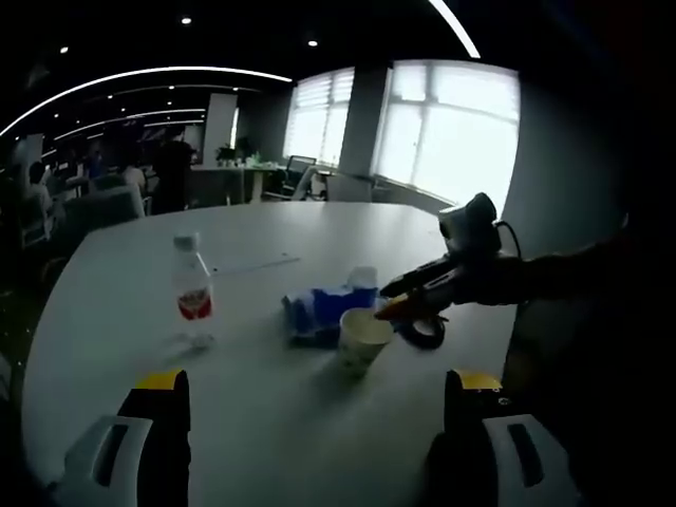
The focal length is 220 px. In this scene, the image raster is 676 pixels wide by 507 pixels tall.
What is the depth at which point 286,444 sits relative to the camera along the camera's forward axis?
200mm

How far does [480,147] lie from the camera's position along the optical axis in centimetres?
167.7

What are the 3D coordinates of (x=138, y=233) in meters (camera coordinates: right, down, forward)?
(-0.706, -0.122, 0.596)

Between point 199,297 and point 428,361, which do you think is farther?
point 428,361

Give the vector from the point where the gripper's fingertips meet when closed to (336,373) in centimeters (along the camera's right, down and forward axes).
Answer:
(1.2, 10.6, 17.9)

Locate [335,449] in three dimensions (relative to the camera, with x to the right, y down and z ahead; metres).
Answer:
(0.007, 0.216, 0.200)

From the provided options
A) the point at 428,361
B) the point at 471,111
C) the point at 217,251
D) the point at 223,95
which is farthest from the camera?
the point at 223,95

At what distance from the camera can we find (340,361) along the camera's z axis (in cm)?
31.0

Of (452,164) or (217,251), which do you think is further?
(452,164)

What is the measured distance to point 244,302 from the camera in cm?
40.7

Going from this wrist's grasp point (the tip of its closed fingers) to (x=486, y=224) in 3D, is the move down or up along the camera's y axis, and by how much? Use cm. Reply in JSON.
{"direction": "up", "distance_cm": 9.8}

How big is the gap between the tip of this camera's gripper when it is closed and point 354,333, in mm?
190

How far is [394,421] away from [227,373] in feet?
0.79

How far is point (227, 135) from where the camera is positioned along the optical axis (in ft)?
14.04

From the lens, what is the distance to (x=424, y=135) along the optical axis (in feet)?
7.12

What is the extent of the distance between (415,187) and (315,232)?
7.227 feet

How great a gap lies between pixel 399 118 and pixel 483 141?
1176 millimetres

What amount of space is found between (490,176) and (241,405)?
8.237 ft

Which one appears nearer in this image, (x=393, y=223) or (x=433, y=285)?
(x=433, y=285)

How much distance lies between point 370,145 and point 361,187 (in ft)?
4.94

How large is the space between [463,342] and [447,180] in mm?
2326

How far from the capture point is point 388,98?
2.37 meters

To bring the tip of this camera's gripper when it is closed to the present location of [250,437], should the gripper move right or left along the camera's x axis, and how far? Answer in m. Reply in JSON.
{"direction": "left", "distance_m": 0.092}

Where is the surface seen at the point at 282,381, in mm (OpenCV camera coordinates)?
(-66, 160, 278)

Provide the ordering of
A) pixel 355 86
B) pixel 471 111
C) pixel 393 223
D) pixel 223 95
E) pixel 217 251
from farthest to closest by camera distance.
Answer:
1. pixel 223 95
2. pixel 355 86
3. pixel 471 111
4. pixel 393 223
5. pixel 217 251

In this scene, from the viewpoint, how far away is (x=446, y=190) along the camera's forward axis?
216.8 centimetres

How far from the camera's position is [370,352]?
0.27 meters
